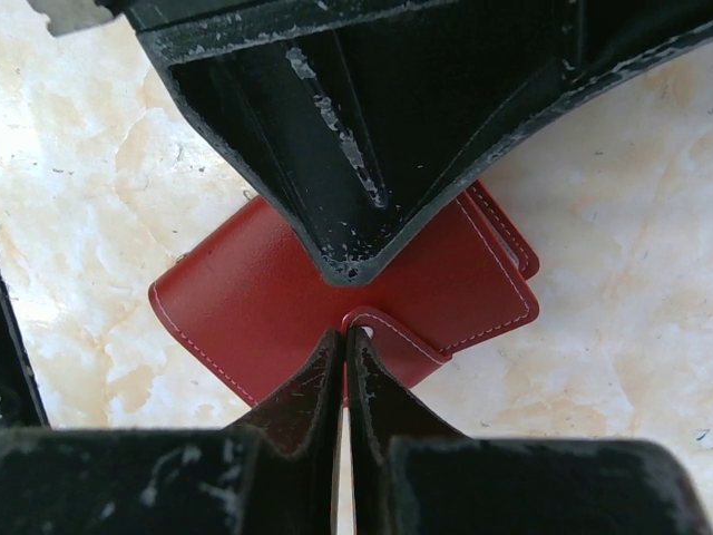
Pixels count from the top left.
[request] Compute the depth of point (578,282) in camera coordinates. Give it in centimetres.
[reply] I'd say 15.8 centimetres.
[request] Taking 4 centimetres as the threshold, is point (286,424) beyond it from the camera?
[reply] yes
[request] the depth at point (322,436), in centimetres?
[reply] It's roughly 7.0 centimetres from the lens.
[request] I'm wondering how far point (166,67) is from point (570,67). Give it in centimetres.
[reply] Straight line: 6.1 centimetres.
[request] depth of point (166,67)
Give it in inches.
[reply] 2.9 inches, roughly.
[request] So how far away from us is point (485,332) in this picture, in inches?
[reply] Somewhere near 5.9 inches.
